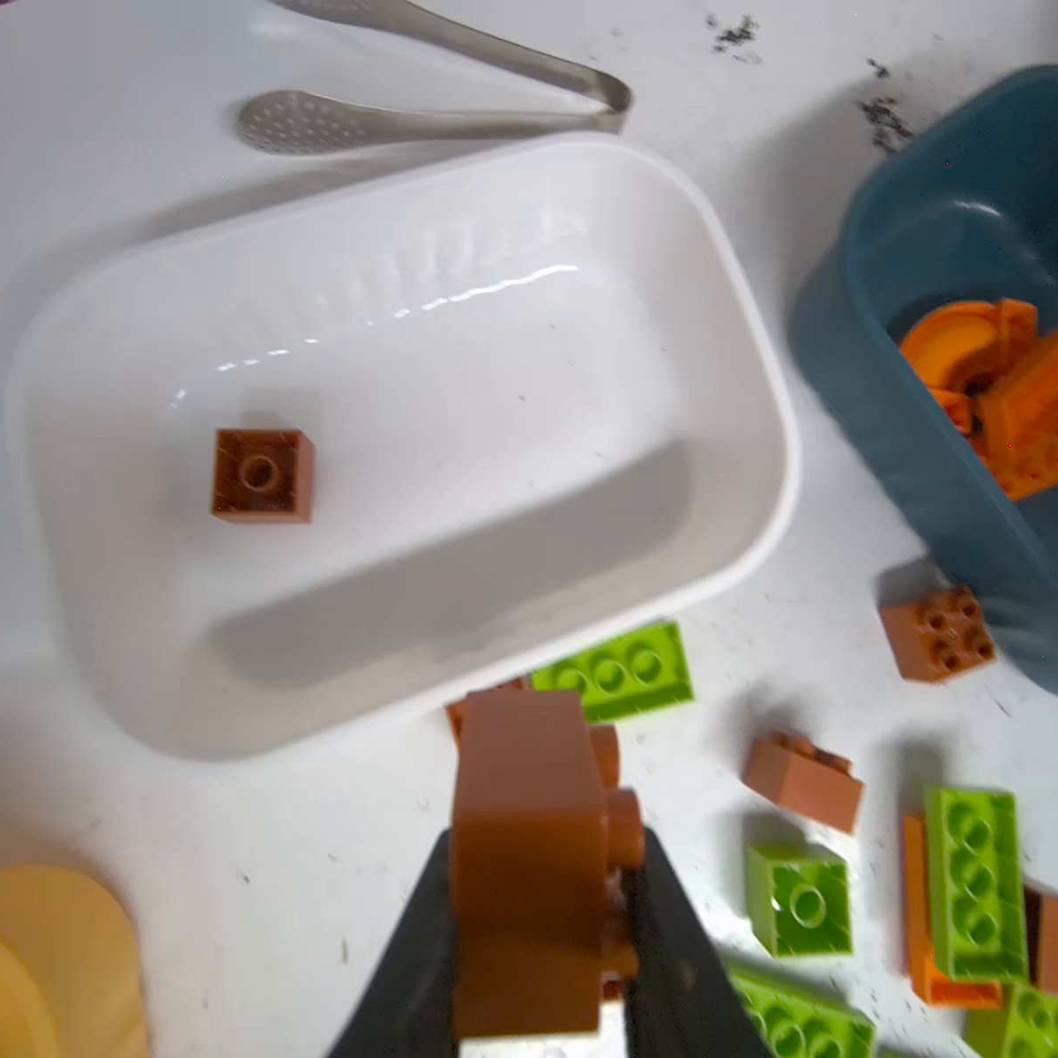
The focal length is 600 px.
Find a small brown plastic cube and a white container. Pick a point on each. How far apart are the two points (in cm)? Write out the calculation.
Small brown plastic cube: pixel (937, 633), depth ≈ 24.7 cm
White container: pixel (496, 324), depth ≈ 26.8 cm
Gap in the image plane ≈ 22.4 cm
Depth gap = 26.8 − 24.7 = 2.1 cm
Distance = √(gap in the image plane² + depth gap²) = √(22.4² + 2.1²) = 22.5 cm
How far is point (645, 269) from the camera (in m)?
0.26
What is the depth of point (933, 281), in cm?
29.5
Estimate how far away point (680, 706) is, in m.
0.26
